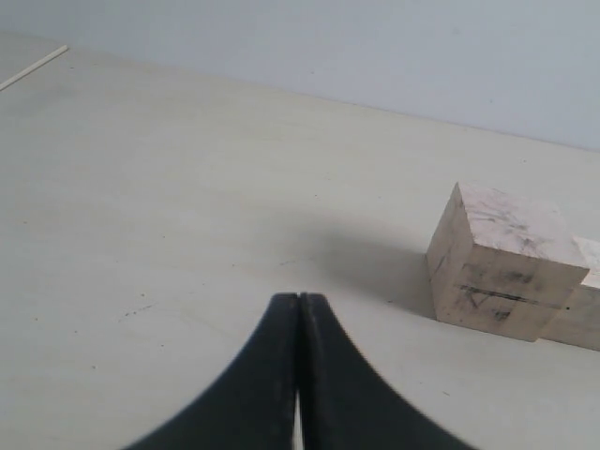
What's the largest cube's width?
[A] 0.071 metres [B] 0.108 metres

B

